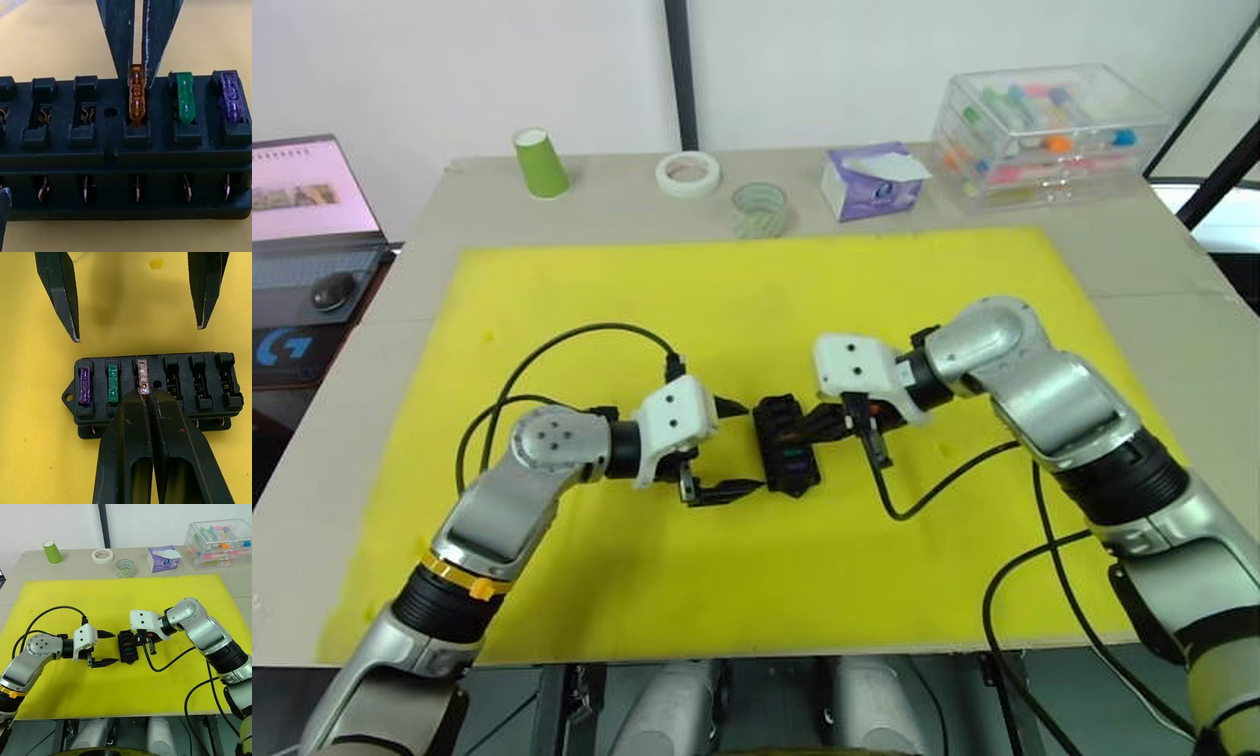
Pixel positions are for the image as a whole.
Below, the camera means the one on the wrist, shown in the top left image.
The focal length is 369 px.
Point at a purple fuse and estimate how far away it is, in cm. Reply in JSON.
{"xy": [228, 97], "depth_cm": 11.1}
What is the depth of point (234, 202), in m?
0.119
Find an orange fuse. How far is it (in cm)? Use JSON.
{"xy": [136, 104], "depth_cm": 11.1}
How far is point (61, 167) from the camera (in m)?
0.116
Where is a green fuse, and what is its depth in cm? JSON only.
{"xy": [181, 99], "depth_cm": 11.1}
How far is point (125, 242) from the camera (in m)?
0.124
